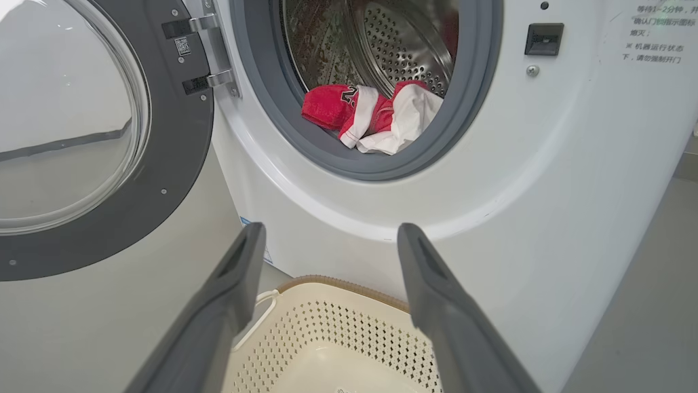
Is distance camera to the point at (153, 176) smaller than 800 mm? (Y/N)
Y.
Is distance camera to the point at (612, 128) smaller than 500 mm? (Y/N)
Y.
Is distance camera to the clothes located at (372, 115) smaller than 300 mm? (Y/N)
N.
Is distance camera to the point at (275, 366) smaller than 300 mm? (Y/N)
N.
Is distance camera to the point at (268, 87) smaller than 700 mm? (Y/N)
Y.
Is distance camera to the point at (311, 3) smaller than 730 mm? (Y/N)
Y.
